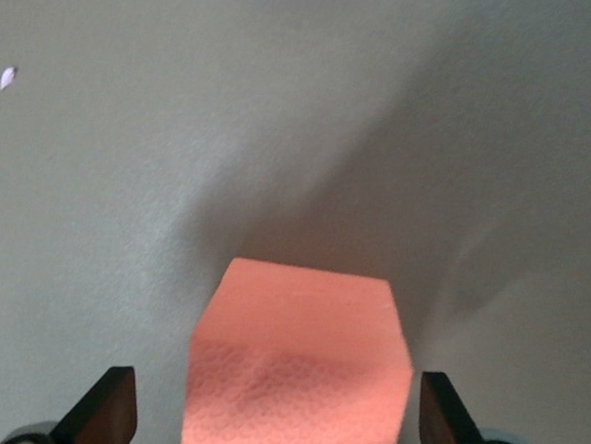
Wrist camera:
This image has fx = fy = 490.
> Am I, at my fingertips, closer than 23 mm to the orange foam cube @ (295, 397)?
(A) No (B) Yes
(A) No
